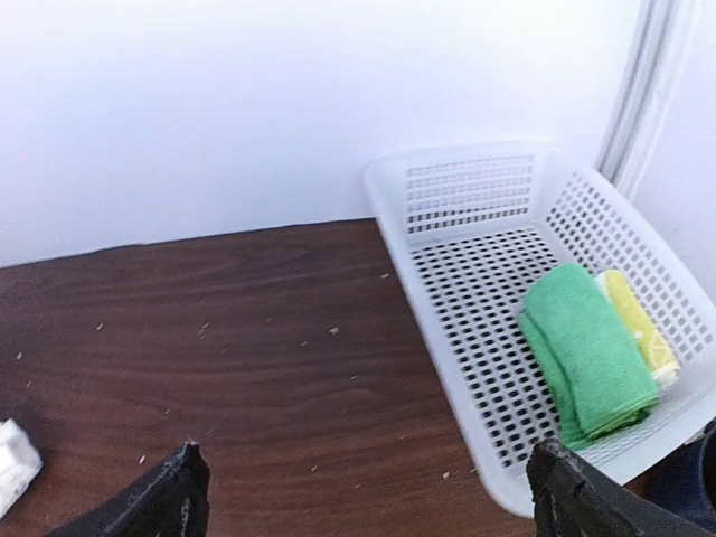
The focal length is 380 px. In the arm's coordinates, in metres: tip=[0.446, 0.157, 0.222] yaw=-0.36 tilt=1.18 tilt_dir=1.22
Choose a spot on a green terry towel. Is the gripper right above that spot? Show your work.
Green terry towel: pixel (602, 386)
Spot straight below the gripper: (380, 527)
Offset right in the image ≈ 0.177 m
Offset up in the image ≈ 0.076 m
Image right, in the arm's axes = (cos(yaw), sin(yaw)) = (cos(-0.36), sin(-0.36)) = (0.936, -0.352)
Image up, in the arm's axes = (-sin(yaw), cos(yaw)) = (0.352, 0.936)
Move = offset right × image right + offset up × image up = 0.177 × (0.936, -0.352) + 0.076 × (0.352, 0.936) = (0.192, 0.009) m
Target = tip + move = (0.446, 0.157) + (0.192, 0.009) = (0.638, 0.166) m
Distance to move = √(0.192² + 0.009²) = 0.192 m
Lined up (within 0.02 m)? 0.192 ≥ 0.02, so no
